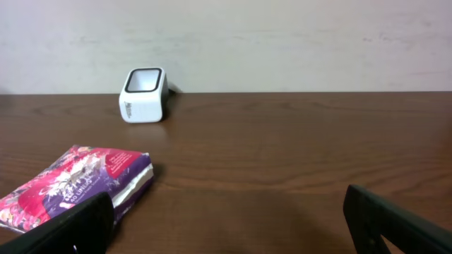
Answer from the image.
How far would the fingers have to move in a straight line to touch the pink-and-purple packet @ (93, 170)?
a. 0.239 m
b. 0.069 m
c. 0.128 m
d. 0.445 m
a
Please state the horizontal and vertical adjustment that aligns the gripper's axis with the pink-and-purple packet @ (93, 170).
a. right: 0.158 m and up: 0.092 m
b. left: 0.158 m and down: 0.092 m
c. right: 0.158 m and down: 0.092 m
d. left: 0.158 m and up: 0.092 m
b
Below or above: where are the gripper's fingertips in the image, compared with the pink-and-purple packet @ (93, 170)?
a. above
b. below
b
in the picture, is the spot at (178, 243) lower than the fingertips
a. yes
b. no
a
